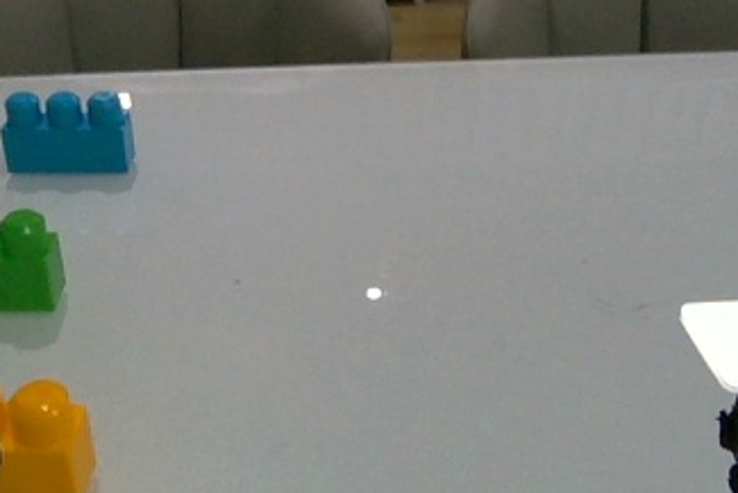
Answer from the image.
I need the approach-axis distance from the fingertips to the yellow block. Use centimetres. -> Approx. 21.3 cm
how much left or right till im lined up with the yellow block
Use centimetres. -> Left: 10.8 cm
